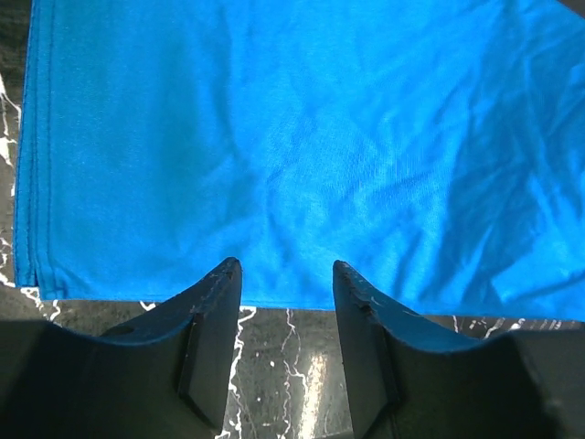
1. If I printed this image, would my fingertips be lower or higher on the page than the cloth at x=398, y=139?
Lower.
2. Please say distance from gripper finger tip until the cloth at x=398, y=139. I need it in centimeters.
Roughly 13.2 cm.
